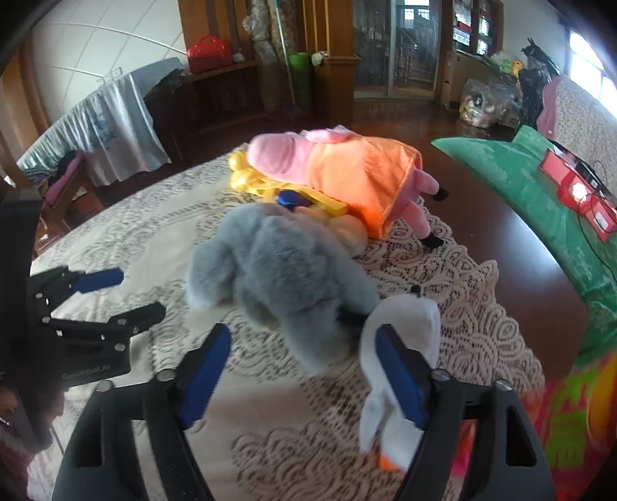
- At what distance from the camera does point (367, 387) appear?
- 16.6 centimeters
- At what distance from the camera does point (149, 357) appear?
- 18.6 centimeters
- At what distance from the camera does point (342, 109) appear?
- 147.3 centimeters
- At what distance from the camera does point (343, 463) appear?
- 13.0 centimeters
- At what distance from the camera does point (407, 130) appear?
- 171.2 centimeters
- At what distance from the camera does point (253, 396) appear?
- 16.7 centimeters
